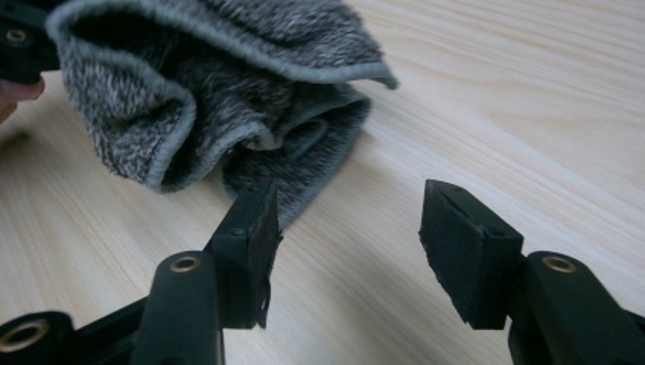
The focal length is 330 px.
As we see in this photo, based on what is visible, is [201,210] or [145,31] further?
[201,210]

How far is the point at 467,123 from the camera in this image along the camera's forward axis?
15.4 centimetres

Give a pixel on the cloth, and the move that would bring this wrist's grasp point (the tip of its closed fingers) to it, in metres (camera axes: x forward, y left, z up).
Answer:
(228, 84), offset (0.012, 0.044, 0.043)

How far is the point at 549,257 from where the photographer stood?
0.217 feet

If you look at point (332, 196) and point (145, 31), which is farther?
point (332, 196)

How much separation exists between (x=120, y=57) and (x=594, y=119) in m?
0.188

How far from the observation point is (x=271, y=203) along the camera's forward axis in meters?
0.091

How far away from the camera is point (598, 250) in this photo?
0.120m

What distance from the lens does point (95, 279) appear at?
15.4cm

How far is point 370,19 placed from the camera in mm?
201

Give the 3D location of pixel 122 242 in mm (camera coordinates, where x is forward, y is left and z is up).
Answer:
(160, 97, -29)

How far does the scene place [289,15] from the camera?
0.119m

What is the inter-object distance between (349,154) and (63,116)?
0.194 meters

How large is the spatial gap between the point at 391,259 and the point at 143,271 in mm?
112

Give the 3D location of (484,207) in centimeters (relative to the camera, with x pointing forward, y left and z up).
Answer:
(7.8, -3.9, -0.6)

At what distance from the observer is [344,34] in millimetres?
125

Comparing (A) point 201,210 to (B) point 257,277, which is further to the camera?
(A) point 201,210

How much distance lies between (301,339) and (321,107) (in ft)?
0.317
